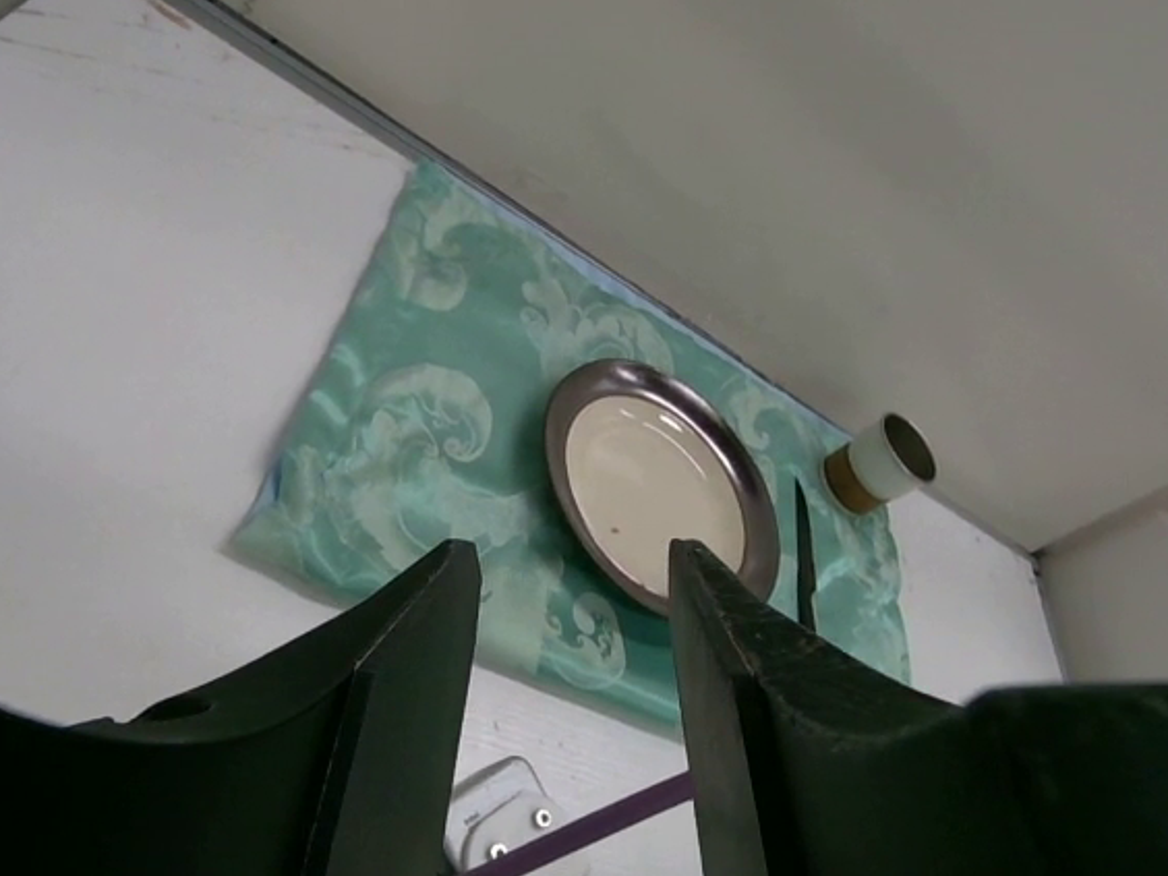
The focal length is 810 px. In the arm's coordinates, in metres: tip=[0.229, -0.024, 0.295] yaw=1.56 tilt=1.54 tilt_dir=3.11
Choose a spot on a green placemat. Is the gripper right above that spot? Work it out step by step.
Green placemat: at (413, 452)
Going straight down, the gripper lands at: (197, 841)
Error right in the picture ≈ 0.062 m
Error up in the picture ≈ 0.231 m
Picture right, in the arm's axes = (cos(yaw), sin(yaw)) = (cos(1.56), sin(1.56)) = (0.011, 1.000)
Picture up, in the arm's axes = (-sin(yaw), cos(yaw)) = (-1.000, 0.011)
Move = error right × picture right + error up × picture up = 0.062 × (0.011, 1.000) + 0.231 × (-1.000, 0.011) = (-0.230, 0.065) m
Target = tip + move = (0.229, -0.024) + (-0.230, 0.065) = (-0.001, 0.041) m
Distance to move = √((-0.230)² + 0.065²) = 0.239 m
Lined up (within 0.02 m)? 0.239 ≥ 0.02, so no
